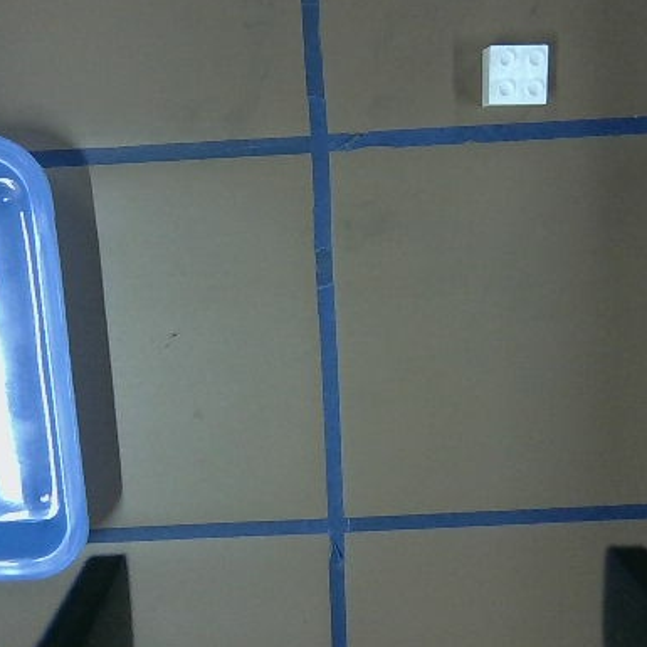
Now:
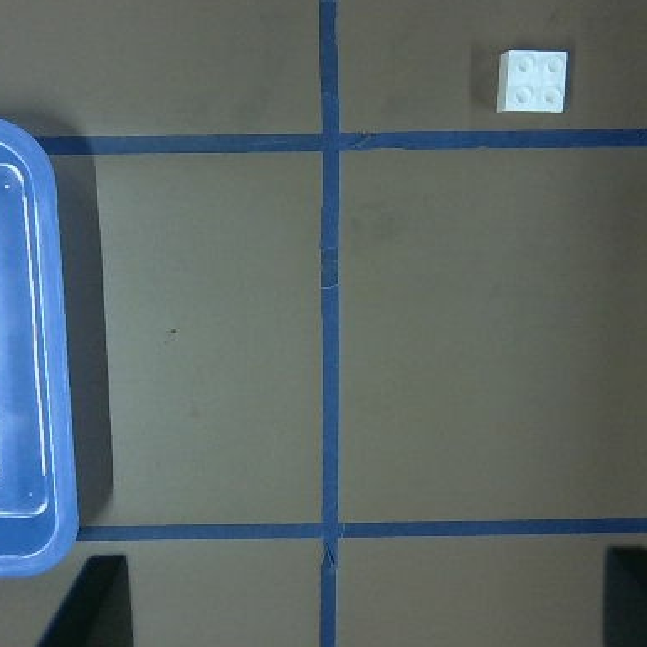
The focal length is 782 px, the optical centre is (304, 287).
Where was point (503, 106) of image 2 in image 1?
[487, 101]
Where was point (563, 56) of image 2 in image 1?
[545, 48]
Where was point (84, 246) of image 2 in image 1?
[84, 255]
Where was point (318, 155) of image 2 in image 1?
[308, 157]
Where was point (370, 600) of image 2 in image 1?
[378, 593]
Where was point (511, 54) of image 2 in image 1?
[493, 49]
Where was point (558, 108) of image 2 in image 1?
[542, 100]
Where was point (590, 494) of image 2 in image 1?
[593, 482]
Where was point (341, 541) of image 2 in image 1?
[348, 536]
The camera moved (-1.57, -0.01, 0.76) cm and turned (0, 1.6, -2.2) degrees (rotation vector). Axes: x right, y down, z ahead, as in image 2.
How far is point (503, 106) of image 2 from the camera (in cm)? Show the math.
Match in image 1: (487, 101)
Lens distortion: small
Without the rotation = (487, 101) rotated by (0, -1.6, 2.2) degrees = (471, 109)
Parallax in x = 471 − 503 = -32 px
Pixels from centre = 471 − 304 = 167 px
Depth = (focal length × move right − pixels from centre × move ahead) ÷ parallax = (782 × (-1.57) − 167 × 0.76) ÷ (-32) = (-1227.74 − 126.92) ÷ (-32) = -1354.66 ÷ (-32) = 42.3 cm
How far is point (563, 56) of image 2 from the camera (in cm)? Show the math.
Match in image 1: (545, 48)
Lens distortion: small
Without the rotation = (545, 48) rotated by (0, -1.6, 2.2) degrees = (530, 59)
Parallax in x = 530 − 563 = -33 px
Pixels from centre = 530 − 304 = 226 px
Depth = (focal length × move right − pixels from centre × move ahead) ÷ parallax = (782 × (-1.57) − 226 × 0.76) ÷ (-33) = (-1227.74 − 171.76) ÷ (-33) = -1399.5 ÷ (-33) = 42.4 cm
